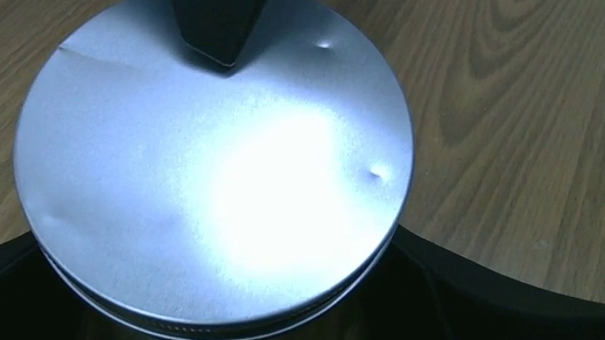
### my fingertips and the silver lid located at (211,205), less than 96 mm apart? Write 1 for yes and 0 for no.
1

